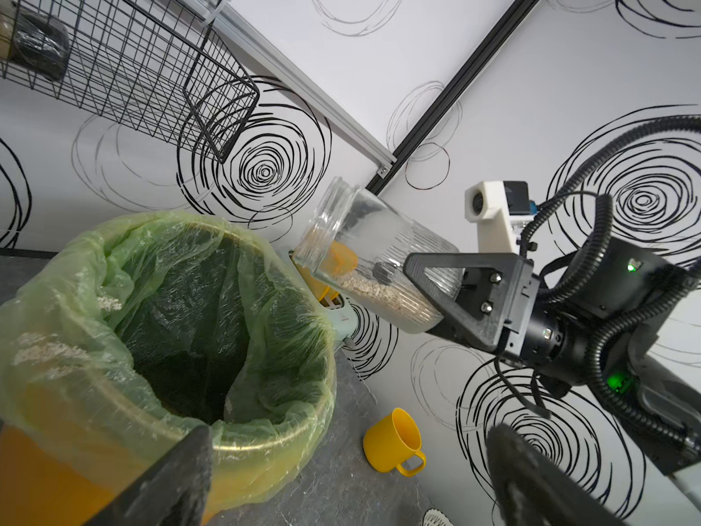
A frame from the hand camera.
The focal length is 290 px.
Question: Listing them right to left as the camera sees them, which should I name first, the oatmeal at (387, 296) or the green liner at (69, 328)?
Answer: the oatmeal

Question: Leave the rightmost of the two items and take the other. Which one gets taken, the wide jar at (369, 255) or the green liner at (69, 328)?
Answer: the green liner

